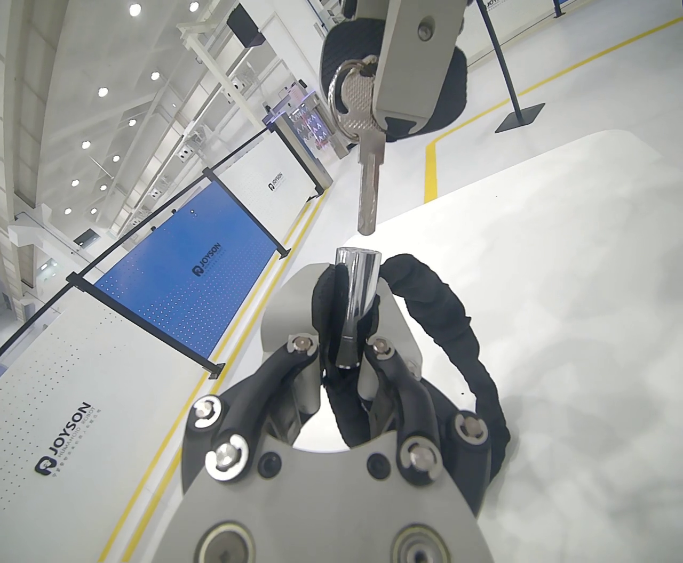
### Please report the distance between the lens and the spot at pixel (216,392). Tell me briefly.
The spot at pixel (216,392) sits 1.874 meters from the camera.

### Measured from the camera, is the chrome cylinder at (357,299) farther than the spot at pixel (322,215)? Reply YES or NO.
NO

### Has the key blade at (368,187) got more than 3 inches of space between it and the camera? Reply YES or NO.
YES

